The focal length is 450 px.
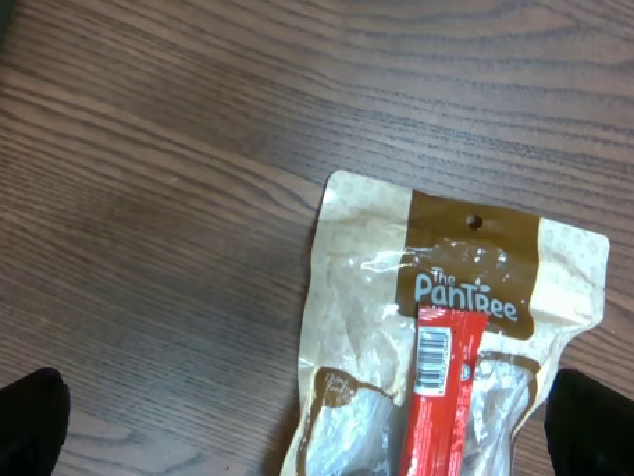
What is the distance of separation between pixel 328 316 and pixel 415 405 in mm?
59

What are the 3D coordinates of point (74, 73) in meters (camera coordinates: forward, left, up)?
(0.218, 0.121, 0.082)

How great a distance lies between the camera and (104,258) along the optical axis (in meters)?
0.231

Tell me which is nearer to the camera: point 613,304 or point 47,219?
point 47,219

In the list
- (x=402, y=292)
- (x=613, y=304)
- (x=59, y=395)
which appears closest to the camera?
(x=59, y=395)

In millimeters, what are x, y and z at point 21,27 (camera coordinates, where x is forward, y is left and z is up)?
(213, 145, 103)

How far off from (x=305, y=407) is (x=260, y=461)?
46mm

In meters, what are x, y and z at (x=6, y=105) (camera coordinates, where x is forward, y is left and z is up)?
(0.217, 0.156, 0.066)

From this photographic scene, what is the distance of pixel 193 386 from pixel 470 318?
0.149 m

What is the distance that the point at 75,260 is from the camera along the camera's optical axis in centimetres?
23.0

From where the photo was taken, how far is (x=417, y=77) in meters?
0.229

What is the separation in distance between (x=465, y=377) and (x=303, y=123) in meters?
0.147

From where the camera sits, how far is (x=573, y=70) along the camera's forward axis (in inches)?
9.18

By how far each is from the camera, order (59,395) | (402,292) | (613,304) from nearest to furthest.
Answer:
1. (59,395)
2. (402,292)
3. (613,304)

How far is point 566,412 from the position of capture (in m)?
0.083

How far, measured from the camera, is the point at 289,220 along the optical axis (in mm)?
234

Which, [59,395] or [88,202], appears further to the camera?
[88,202]

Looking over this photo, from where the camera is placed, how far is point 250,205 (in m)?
0.232

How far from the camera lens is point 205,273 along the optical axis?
0.772 ft

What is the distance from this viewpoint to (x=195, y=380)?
0.243m

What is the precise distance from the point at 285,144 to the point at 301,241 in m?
0.050

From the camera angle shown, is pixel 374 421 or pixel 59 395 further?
pixel 374 421

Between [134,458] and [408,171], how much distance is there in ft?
0.711
